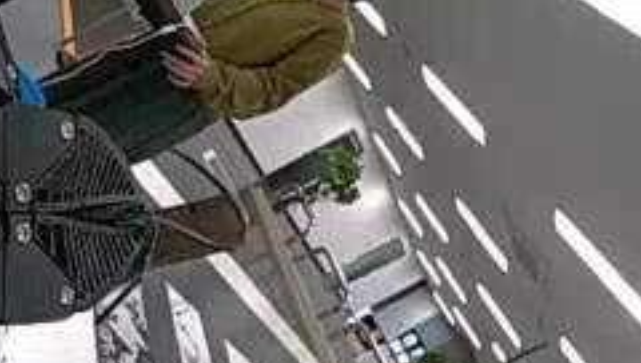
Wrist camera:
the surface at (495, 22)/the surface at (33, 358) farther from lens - The surface at (495, 22).
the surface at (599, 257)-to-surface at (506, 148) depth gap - 0.76 meters.
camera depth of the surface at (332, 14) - 1.90 meters.
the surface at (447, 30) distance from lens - 5.42 meters.
